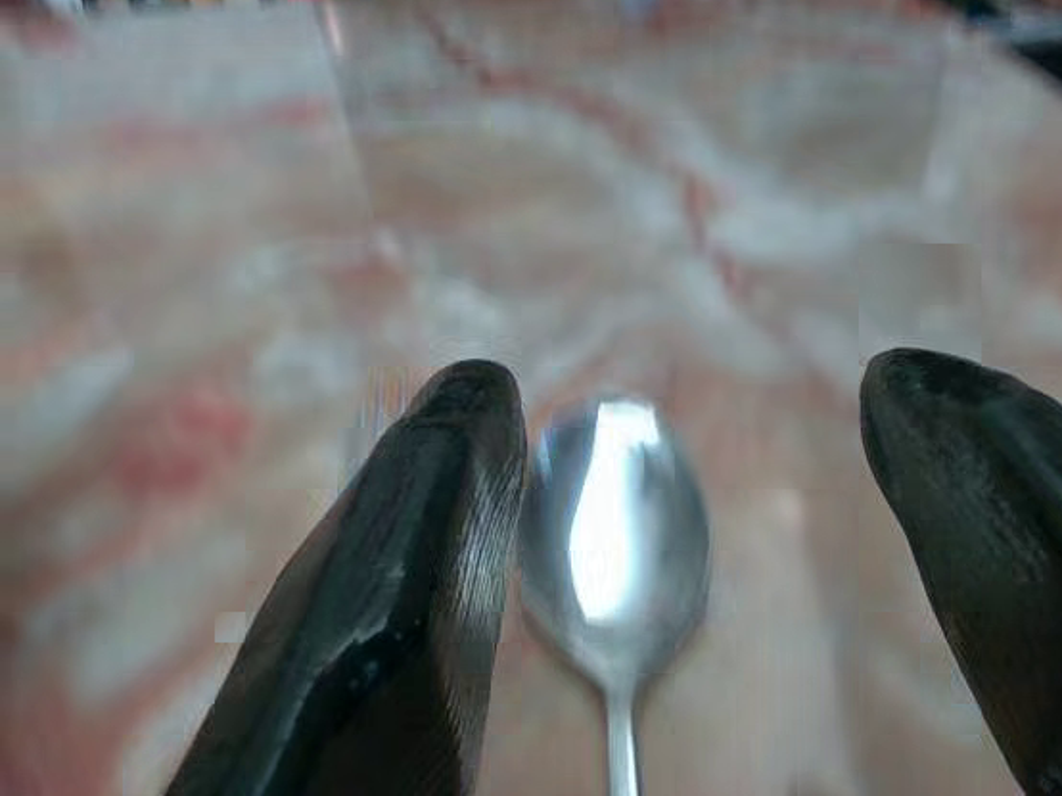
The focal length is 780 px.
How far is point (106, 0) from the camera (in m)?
1.287
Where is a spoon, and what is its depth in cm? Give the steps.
Location: (616, 538)
Edges: (522, 596), (706, 596)
Size in the image = 706 - 522 = 184 px
Actual size ≈ 3.5 cm
Distance from the camera = focal length · actual size / size in the image = 780 · 3.5 / 184 = 14.8 cm
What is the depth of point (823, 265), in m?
0.255
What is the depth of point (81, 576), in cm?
16.9
